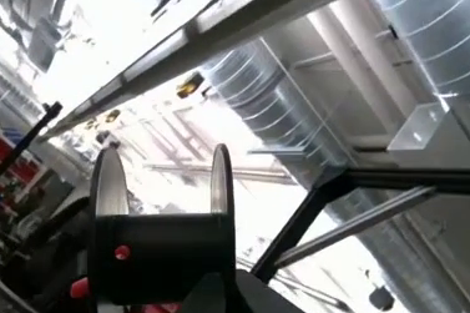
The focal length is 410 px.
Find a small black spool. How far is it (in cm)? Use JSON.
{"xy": [152, 252], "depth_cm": 11.3}
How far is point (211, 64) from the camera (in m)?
2.730
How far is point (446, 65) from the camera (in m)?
1.445
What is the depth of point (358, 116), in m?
2.760
